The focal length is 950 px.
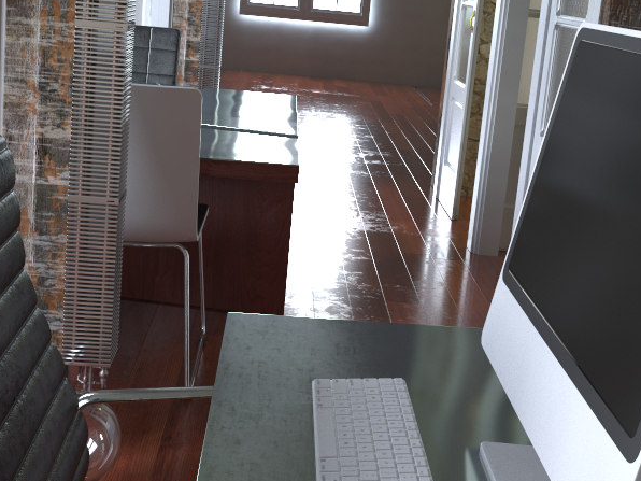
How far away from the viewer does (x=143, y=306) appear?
354 cm

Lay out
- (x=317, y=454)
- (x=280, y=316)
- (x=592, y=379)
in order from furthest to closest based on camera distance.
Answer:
(x=280, y=316) → (x=317, y=454) → (x=592, y=379)

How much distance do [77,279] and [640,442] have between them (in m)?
1.72

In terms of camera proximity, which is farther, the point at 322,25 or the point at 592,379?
the point at 322,25

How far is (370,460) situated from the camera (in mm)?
1025

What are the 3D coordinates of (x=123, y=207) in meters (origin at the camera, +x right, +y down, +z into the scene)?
(-0.47, -0.08, 2.28)

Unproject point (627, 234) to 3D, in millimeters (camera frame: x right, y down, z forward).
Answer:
(274, -6, 838)

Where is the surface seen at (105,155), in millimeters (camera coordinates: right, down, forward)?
(-483, -193, 2170)

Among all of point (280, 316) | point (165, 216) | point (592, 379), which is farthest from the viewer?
point (165, 216)

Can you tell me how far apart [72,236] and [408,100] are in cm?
832

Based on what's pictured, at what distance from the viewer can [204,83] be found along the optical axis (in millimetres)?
5246

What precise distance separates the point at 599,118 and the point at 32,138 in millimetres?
1526

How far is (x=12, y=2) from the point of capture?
6.85ft

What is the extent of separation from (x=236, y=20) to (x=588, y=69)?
428 inches

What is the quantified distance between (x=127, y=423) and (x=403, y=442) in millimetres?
1744

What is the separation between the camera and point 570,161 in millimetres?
1028

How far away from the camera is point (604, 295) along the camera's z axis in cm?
86

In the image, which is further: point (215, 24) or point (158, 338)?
point (215, 24)

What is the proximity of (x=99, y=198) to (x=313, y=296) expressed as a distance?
1707 millimetres

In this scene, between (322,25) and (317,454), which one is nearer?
(317,454)

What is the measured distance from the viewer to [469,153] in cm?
574

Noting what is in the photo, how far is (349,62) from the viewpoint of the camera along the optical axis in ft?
38.5

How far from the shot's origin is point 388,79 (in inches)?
464
